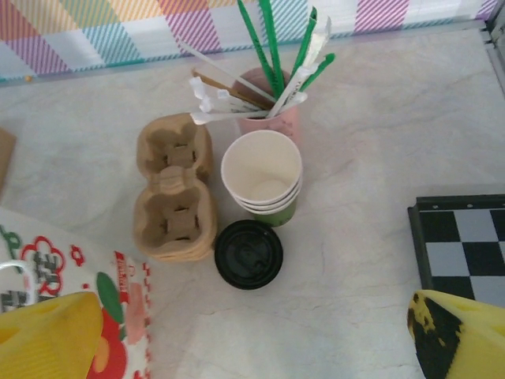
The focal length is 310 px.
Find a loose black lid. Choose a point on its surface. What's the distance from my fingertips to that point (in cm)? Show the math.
Where the fingertips would meet: pixel (253, 307), depth ≈ 9.3 cm
Loose black lid: pixel (249, 252), depth ≈ 42.0 cm
Forward = object depth - fingertip depth = 42.0 - 9.3 = 32.7 cm
Right of the fingertips ≈ 0.0 cm
Down from the fingertips ≈ 4.8 cm
Straight-line distance = √(forward² + right² + down²) = √(32.7² + 0.0² + 4.8²) = 33.1 cm
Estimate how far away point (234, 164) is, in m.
0.365
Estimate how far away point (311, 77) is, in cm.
36.1
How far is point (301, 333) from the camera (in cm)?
39.4
